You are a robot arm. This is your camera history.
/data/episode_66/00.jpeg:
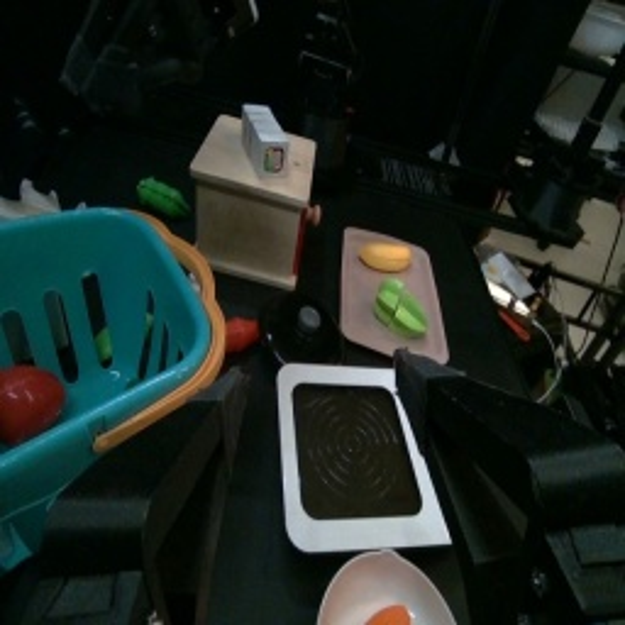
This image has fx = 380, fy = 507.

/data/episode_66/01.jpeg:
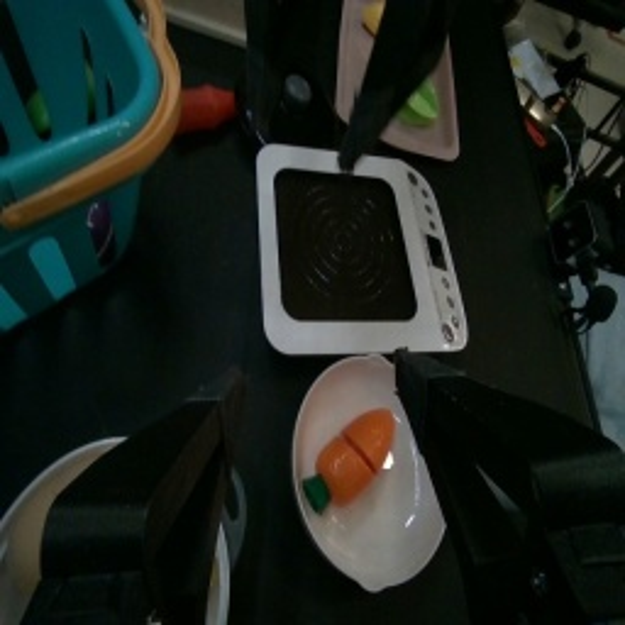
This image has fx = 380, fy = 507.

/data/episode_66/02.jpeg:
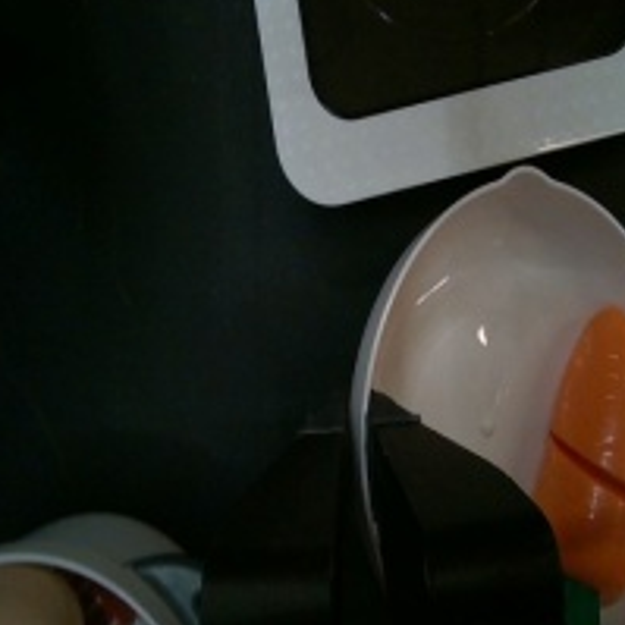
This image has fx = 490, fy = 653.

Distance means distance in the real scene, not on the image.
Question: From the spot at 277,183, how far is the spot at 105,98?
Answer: 0.07 m.

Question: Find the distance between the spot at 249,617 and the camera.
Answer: 0.07 m.

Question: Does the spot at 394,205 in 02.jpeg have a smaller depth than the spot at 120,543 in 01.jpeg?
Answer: No.

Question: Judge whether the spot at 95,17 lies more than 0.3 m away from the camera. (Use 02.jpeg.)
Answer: No.

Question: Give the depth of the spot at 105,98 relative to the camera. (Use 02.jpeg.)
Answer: 0.20 m.

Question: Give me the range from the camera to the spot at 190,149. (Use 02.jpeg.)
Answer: 0.19 m.

